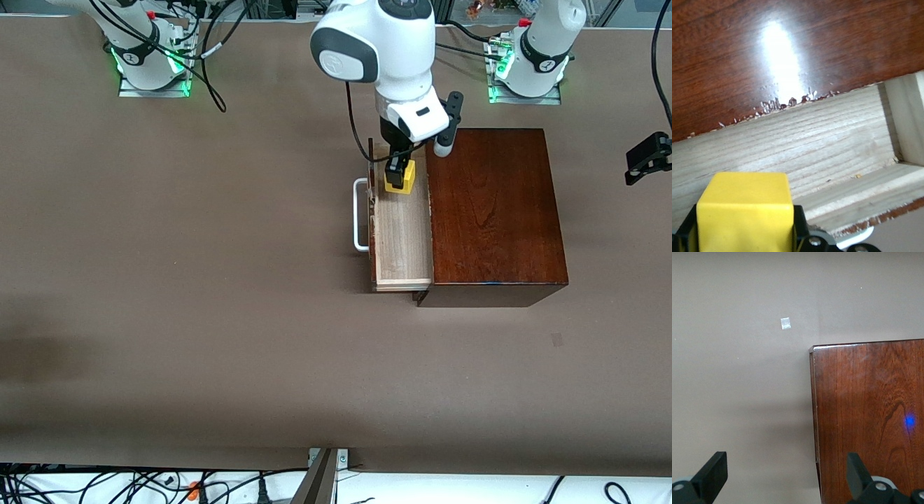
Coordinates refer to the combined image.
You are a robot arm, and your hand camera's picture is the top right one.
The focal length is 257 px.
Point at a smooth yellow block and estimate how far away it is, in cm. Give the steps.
Location: (745, 227)
Edge pixels: (697, 227), (792, 227)
Span in pixels = 792 - 697 = 95 px
Physical span: about 4.8 cm
Distance = focal length * physical span / span in pixels = 257 * 4.8 / 95 = 13.0 cm
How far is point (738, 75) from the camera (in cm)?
18.6
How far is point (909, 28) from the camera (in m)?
0.206
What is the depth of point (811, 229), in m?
0.226
